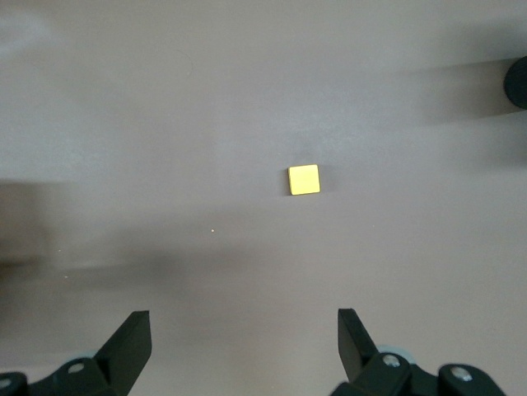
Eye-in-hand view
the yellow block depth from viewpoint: 0.573 m
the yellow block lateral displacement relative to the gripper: 0.086 m to the right
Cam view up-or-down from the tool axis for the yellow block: up
